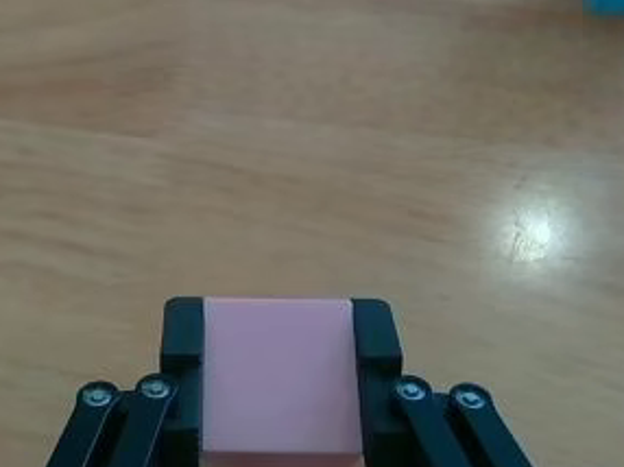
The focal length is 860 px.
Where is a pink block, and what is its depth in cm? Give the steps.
Position in the image: (280, 428)
Endpoints: (204, 393), (356, 393)
Apparent size = 356 - 204 = 152 px
Actual size: about 2.8 cm
Depth = focal length * actual size / apparent size = 860 * 2.8 / 152 = 15.8 cm
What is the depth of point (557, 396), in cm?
19.9
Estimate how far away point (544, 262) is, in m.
0.22
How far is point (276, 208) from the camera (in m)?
0.23
